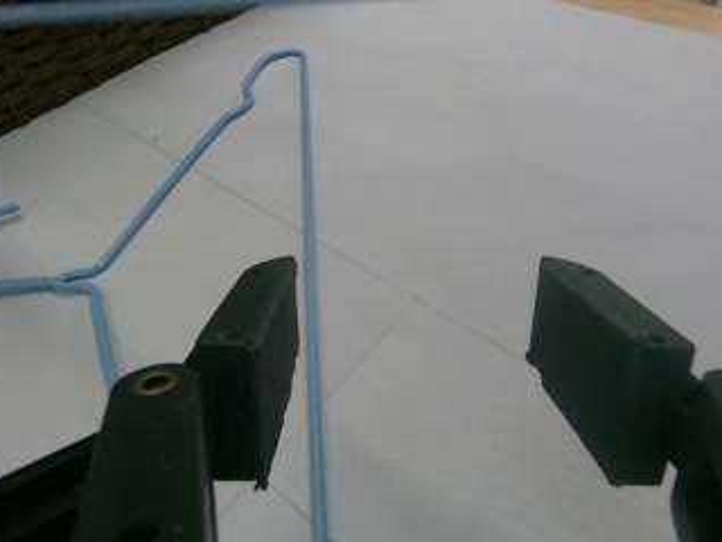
1. Of the surface at (662,57) and the surface at (556,504), which is a longer way from the camera?
surface at (662,57)
2. Please compare the surface at (34,168) and the surface at (53,366) and say which is nearer to the camera.
surface at (53,366)
3. Verify: the surface at (515,57) has smaller depth from the camera than the surface at (373,500).
no
4. So how far away from us is the surface at (610,229) in this picture (cm)? Round it.
23
5. So how far is the surface at (610,229) from the surface at (556,504) (cm)? Round it.
13
